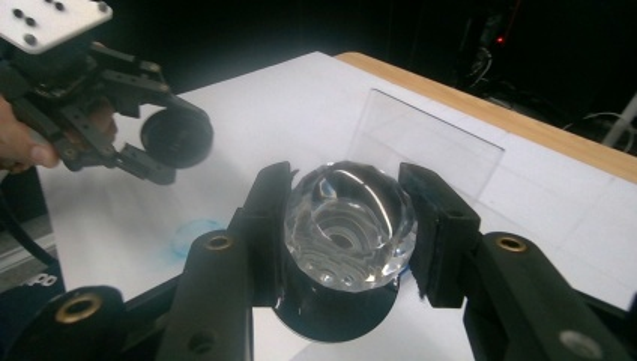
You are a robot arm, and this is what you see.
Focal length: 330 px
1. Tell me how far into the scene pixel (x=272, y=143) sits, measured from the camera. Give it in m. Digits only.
0.413
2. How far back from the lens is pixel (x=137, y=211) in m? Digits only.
0.326
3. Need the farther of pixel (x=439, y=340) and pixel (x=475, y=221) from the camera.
pixel (x=439, y=340)
